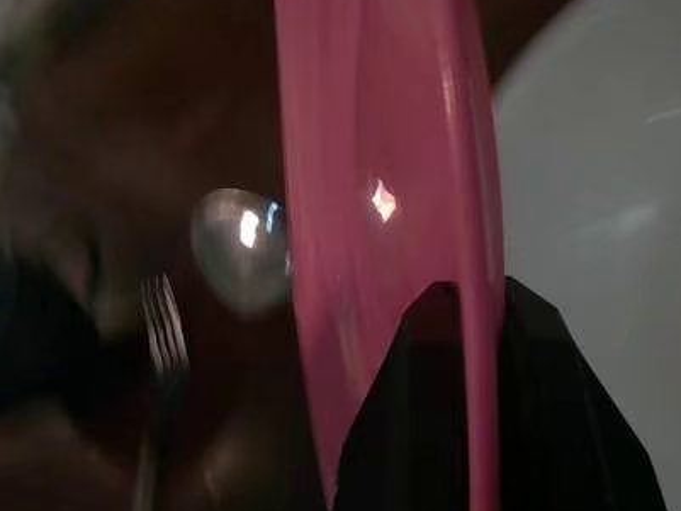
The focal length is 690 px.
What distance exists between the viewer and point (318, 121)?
0.193 m

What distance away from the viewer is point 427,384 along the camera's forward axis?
0.244ft

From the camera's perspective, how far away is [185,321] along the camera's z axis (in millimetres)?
309

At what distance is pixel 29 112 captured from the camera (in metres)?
0.729

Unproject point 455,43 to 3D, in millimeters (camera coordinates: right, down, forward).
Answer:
(12, -22, 70)

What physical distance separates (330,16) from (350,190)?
45 mm

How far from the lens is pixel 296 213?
21.5 centimetres

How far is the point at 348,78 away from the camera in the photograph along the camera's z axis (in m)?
0.171

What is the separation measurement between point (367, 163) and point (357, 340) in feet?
0.156

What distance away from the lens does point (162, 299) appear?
329mm

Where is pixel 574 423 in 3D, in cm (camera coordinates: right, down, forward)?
(2.4, 1.7, 6.9)

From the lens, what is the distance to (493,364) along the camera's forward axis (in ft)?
0.245

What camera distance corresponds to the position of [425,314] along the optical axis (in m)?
0.083

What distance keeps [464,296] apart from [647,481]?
0.026 meters

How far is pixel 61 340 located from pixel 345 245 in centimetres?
19.1

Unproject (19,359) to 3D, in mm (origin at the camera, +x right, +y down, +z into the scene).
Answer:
(-137, 44, 312)
